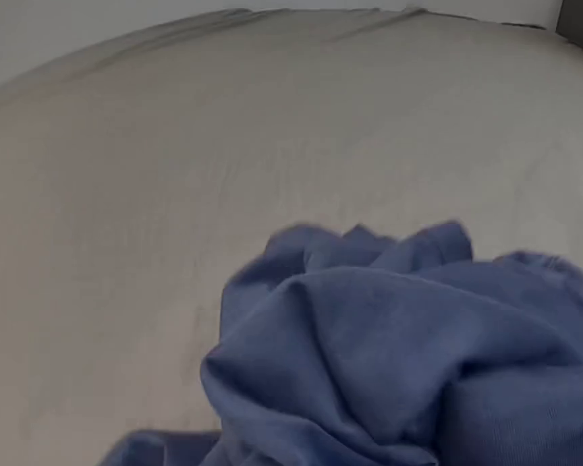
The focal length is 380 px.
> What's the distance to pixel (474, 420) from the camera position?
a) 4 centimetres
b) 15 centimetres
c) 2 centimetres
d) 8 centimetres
d
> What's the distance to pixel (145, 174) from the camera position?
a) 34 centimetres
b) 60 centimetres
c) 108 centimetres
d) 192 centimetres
a
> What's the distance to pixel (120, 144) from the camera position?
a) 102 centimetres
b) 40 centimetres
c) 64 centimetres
b
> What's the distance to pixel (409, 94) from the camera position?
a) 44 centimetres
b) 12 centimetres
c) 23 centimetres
a
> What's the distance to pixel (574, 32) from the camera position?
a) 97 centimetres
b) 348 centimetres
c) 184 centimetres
a
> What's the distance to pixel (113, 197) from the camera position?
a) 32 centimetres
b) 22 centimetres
a
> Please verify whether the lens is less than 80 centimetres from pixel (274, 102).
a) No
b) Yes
b
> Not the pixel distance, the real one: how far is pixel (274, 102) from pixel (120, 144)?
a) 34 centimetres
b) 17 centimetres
b
